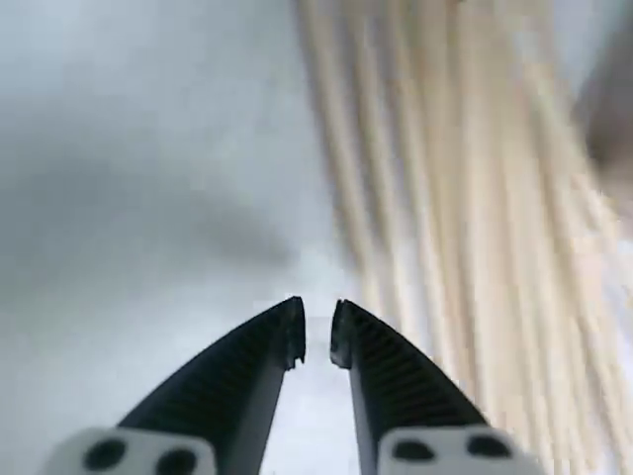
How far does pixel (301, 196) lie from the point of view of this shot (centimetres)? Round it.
14 centimetres
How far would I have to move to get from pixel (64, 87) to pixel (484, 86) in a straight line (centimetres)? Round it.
12 centimetres
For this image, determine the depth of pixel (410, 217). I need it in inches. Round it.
6 inches
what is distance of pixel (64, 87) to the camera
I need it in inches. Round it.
5 inches
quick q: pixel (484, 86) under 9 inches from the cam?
Yes
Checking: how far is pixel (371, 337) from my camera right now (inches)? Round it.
4 inches
